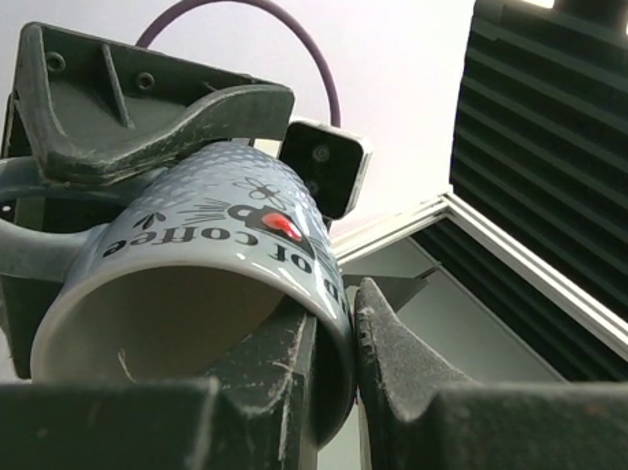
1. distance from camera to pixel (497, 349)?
326 centimetres
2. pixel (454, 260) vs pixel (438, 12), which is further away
Pixel (454, 260)
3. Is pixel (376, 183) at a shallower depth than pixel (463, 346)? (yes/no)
Yes
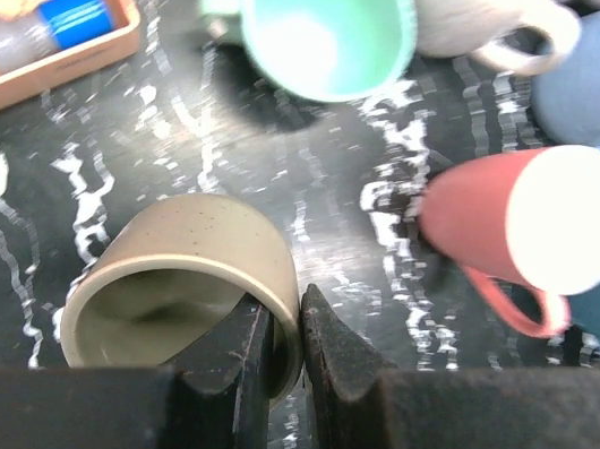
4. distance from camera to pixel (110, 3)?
24 centimetres
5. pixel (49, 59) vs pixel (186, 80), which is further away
Pixel (186, 80)
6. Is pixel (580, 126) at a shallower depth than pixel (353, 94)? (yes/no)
No
